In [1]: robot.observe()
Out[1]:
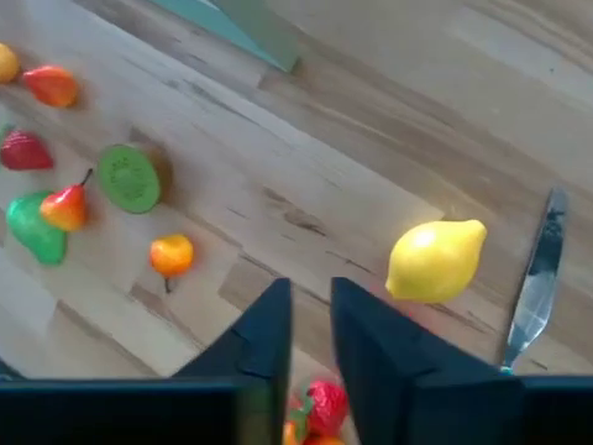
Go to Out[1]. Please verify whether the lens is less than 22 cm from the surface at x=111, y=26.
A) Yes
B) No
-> B
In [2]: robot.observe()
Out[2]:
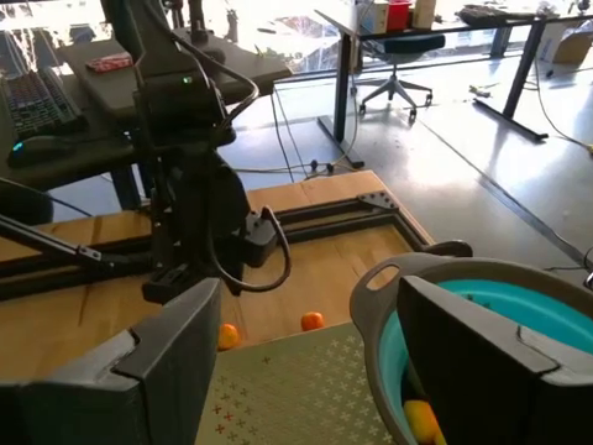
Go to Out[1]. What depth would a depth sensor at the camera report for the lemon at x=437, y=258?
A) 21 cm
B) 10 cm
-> A
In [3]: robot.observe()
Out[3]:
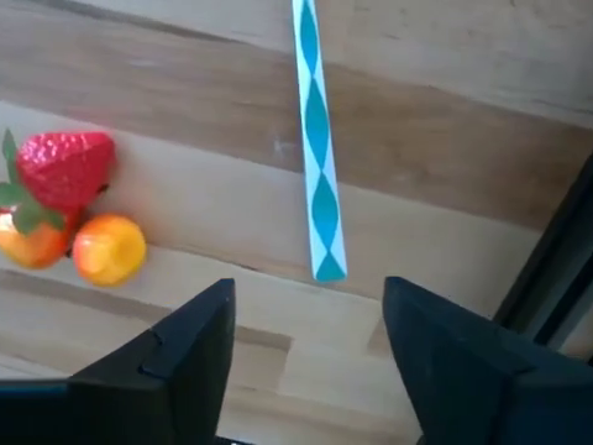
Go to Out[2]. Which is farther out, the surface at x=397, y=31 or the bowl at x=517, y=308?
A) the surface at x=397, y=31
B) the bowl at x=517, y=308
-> A
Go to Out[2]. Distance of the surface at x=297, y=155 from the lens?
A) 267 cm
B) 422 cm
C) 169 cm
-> A
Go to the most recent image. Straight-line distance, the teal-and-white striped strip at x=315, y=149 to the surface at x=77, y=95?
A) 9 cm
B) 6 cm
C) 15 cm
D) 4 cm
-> A
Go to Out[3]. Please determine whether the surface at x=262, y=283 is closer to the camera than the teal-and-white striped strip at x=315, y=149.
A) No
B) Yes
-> A
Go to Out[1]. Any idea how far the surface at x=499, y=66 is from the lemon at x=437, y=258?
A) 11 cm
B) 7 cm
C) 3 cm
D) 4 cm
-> A
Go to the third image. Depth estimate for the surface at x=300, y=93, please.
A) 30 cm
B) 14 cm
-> B
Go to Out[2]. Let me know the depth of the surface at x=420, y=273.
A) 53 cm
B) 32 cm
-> B
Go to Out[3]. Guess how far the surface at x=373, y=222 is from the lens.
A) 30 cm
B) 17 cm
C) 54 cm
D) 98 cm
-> B
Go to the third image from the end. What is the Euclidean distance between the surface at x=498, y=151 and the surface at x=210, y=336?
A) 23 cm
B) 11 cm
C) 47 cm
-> A
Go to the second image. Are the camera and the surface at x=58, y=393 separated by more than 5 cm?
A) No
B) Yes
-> A
